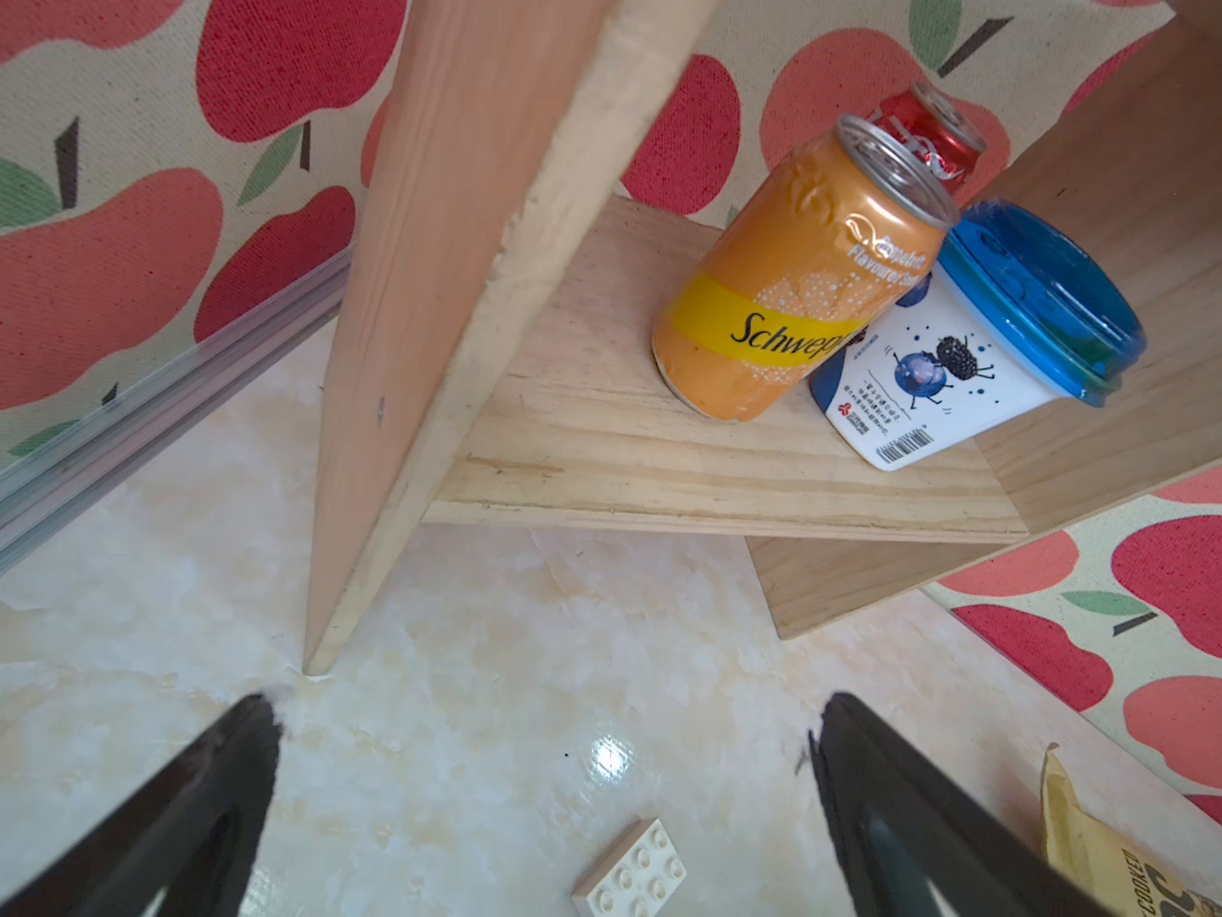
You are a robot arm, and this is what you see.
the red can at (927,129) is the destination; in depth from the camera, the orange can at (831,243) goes farther
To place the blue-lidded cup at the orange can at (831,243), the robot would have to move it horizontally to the left in the image.
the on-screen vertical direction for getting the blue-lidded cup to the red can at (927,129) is up
